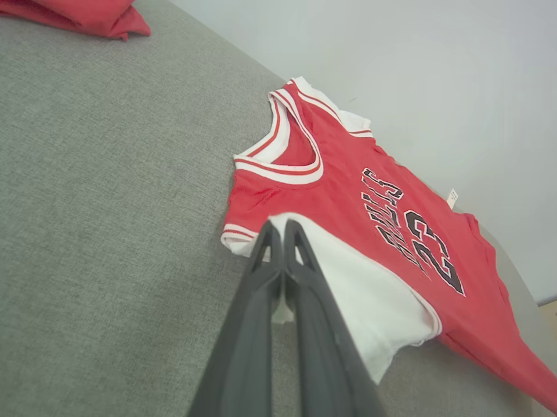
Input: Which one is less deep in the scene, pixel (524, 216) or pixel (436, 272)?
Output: Pixel (436, 272).
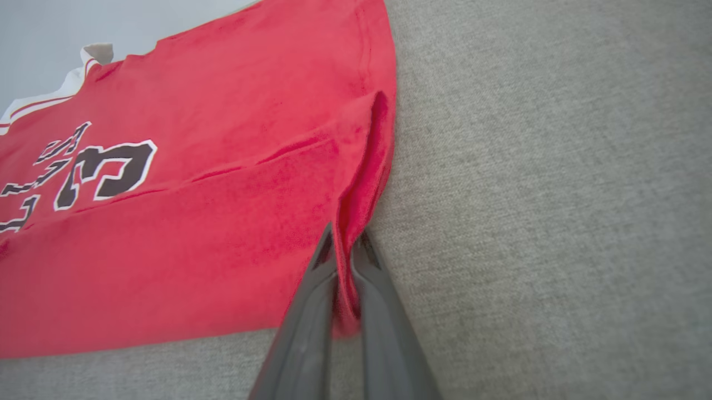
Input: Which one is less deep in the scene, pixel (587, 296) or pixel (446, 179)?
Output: Pixel (587, 296).
